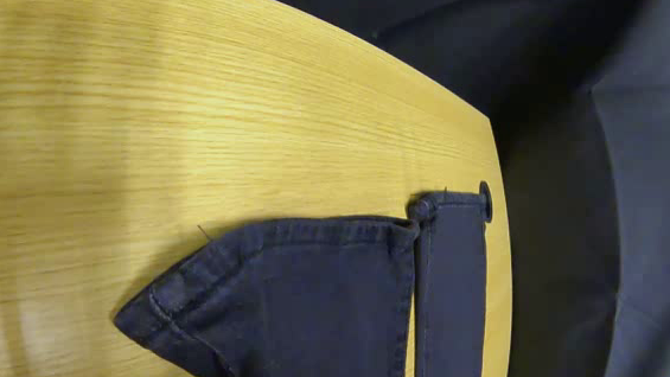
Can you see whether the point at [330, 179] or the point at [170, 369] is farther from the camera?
The point at [330, 179]
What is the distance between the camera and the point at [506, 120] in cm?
64.0 centimetres
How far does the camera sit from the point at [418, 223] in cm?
23.8 centimetres
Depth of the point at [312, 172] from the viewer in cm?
17.8 centimetres
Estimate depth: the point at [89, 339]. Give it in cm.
8.2 centimetres
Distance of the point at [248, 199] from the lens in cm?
14.2 centimetres
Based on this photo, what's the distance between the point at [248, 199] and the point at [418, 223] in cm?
13.0 centimetres
